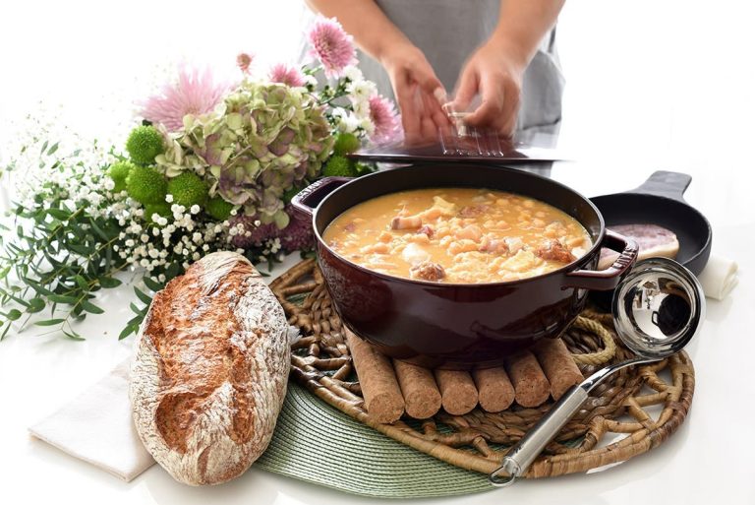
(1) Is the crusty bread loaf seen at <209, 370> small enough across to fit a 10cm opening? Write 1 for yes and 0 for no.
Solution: 0
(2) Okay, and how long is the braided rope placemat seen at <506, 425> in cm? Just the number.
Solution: 35.0
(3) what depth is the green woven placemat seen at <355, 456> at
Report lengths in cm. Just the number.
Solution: 105.5
